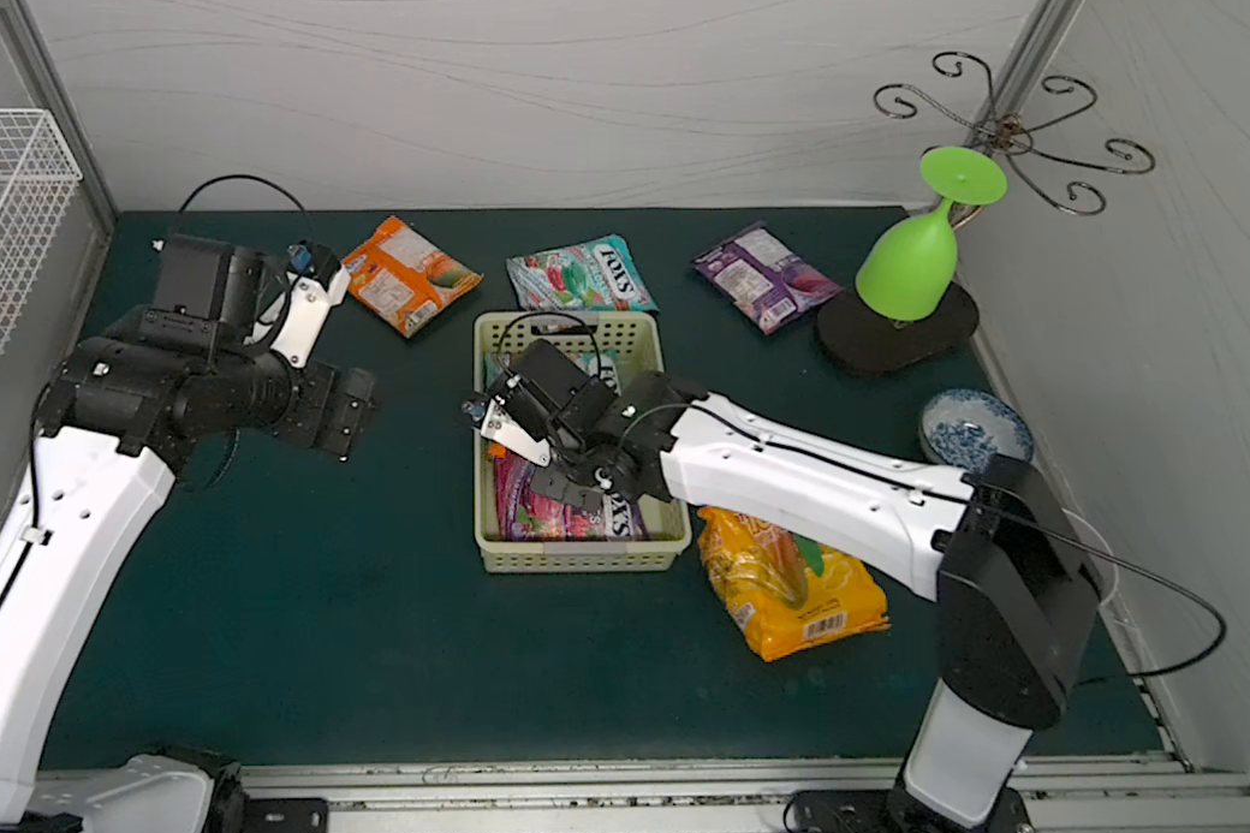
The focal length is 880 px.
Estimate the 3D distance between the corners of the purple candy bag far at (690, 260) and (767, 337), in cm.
14.3
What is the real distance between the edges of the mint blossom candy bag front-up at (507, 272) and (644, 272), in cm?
18.2
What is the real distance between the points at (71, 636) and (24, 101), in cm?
84.0
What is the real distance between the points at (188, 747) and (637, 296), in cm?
71.6
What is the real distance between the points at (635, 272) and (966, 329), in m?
0.417
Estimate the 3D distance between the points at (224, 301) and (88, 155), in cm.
71.8
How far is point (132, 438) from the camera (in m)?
0.469
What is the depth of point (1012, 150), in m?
0.865
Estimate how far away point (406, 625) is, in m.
0.871
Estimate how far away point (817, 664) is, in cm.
84.0
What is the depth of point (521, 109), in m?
1.149
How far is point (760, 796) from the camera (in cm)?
78.9
